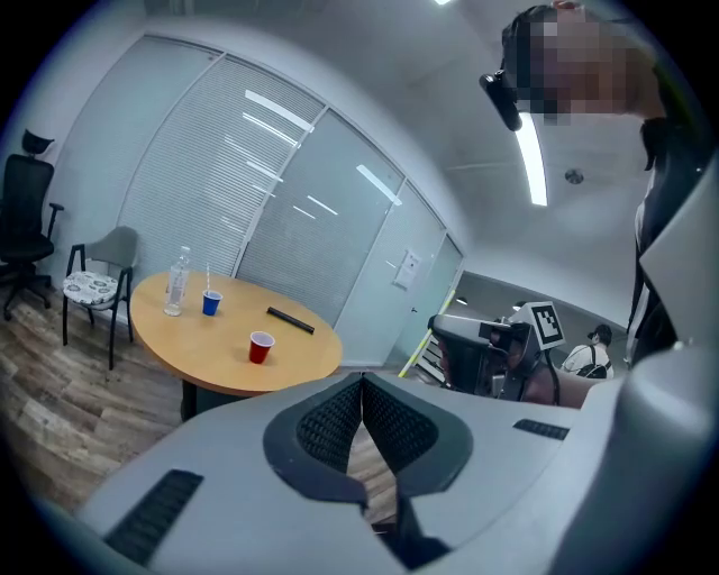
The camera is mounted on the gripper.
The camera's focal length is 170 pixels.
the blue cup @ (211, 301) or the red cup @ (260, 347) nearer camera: the red cup
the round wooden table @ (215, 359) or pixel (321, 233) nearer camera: the round wooden table @ (215, 359)
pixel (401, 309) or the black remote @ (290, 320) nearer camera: the black remote @ (290, 320)
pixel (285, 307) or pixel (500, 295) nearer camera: pixel (285, 307)
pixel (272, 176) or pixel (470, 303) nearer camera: pixel (272, 176)
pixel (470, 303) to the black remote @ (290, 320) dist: 605.6 centimeters
